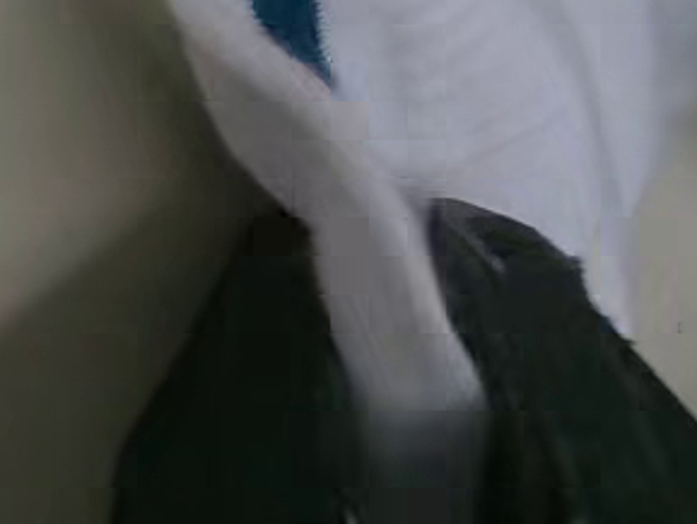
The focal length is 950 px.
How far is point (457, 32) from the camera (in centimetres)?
10.3

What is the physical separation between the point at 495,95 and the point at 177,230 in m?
0.04

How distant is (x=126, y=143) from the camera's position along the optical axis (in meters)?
0.08

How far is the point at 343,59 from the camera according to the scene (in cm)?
8.8

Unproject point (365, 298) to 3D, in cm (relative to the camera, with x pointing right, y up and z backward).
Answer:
(0.1, -0.3, -7.3)

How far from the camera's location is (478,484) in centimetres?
6.9

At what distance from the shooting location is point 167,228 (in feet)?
0.28

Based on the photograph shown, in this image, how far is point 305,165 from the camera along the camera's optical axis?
0.261 ft

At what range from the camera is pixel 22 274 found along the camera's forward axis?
0.08 m

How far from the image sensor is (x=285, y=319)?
70 millimetres

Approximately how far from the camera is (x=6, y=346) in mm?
76

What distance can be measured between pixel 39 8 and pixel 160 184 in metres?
0.02

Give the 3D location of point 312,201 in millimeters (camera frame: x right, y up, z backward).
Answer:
(-3, 5, -80)

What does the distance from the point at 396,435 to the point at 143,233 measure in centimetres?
3.0

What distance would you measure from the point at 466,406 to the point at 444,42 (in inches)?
1.85

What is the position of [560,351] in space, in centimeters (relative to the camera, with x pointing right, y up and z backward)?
(1.4, -0.6, -6.8)
